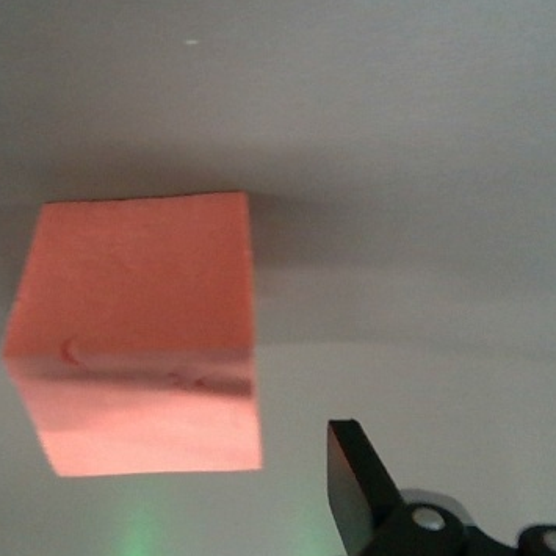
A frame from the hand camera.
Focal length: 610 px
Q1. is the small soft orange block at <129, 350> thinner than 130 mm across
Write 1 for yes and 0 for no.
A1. 1

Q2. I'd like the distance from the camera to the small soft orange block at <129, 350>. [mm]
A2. about 147 mm

